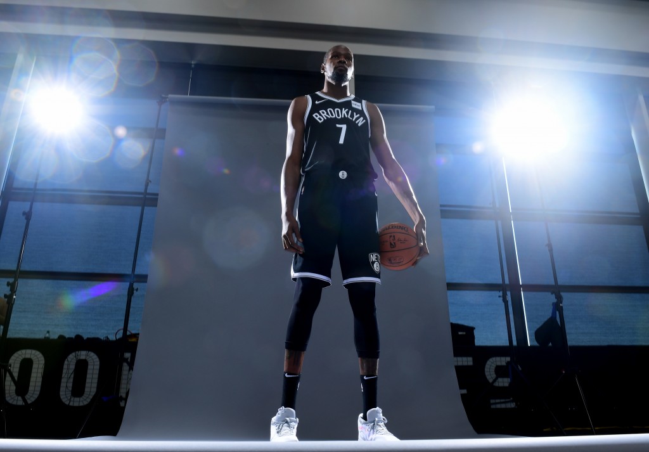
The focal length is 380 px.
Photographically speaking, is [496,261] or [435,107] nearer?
[435,107]

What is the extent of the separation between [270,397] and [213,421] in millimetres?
354

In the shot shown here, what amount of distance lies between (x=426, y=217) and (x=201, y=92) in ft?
7.33

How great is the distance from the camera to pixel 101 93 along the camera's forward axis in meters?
3.49

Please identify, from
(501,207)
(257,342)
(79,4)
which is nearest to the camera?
(257,342)

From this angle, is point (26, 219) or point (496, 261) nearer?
point (26, 219)

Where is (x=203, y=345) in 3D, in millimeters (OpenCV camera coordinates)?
(-770, 760, 2434)

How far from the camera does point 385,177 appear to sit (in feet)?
5.76

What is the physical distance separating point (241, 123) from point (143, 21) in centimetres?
113

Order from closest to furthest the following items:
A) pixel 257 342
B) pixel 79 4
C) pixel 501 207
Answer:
pixel 257 342 → pixel 79 4 → pixel 501 207

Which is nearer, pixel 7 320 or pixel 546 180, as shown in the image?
pixel 7 320

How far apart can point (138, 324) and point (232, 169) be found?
205cm

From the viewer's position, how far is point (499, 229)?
4004mm

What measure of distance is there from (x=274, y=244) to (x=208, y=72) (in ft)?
5.94

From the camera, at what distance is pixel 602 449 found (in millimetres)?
730

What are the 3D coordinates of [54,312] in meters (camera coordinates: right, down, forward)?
(-2.57, 0.82, 3.62)

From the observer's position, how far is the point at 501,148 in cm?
370

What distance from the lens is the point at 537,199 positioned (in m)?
4.27

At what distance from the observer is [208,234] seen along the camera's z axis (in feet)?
8.95

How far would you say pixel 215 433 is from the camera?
2215mm

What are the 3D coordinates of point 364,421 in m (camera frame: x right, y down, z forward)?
(0.14, 0.69, 1.35)

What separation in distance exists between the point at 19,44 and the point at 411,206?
3.50 m

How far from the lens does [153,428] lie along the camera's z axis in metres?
2.20
